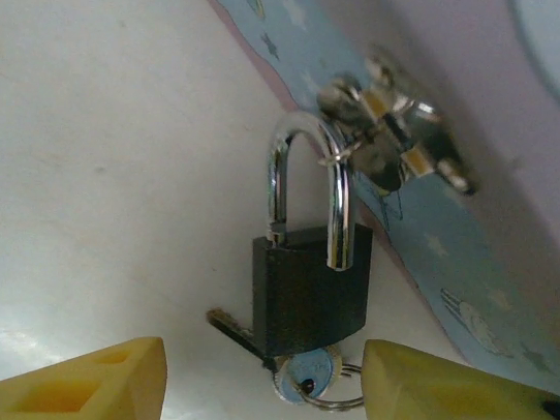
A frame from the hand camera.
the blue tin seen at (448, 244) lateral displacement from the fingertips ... 1.3 inches to the right
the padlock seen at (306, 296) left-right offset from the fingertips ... 0.4 inches to the right
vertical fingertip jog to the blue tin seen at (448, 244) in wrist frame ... 1.3 inches up
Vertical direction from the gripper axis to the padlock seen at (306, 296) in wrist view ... up
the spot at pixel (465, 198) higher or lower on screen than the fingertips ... higher
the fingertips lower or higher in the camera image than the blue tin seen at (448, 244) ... lower
